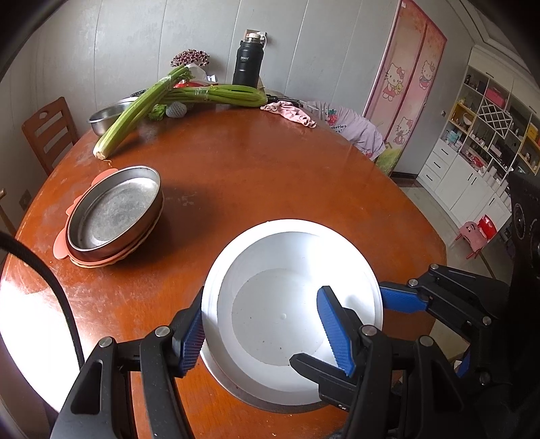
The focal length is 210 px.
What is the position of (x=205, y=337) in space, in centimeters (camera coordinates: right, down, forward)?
(-3.1, 5.1, 9.2)

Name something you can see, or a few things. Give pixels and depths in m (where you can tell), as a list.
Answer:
- round wooden table [270,176]: 0.348 m
- wooden chair [51,132]
- pink cloth [290,113]: 0.594 m
- black flask [246,64]: 0.575 m
- steel pan [115,213]: 0.207 m
- white bowl [290,304]: 0.141 m

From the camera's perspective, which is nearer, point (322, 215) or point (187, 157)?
point (322, 215)

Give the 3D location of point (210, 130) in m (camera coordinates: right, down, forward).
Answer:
(-0.141, -0.259, 0.450)

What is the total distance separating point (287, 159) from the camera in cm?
40.3

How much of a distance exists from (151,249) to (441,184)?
131.44 inches

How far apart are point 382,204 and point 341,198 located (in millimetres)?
101

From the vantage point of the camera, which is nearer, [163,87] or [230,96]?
[163,87]

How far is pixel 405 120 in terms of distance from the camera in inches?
61.49

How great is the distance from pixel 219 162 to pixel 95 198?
0.223 m

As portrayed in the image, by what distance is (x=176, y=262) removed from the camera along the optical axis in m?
0.210

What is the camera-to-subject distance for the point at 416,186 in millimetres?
2428

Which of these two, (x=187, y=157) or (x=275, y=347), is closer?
(x=275, y=347)

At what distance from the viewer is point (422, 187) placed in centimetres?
247.6

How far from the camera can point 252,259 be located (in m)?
0.129

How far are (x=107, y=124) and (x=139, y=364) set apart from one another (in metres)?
0.571

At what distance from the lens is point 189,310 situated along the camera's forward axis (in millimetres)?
91

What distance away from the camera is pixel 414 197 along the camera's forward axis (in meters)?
2.168
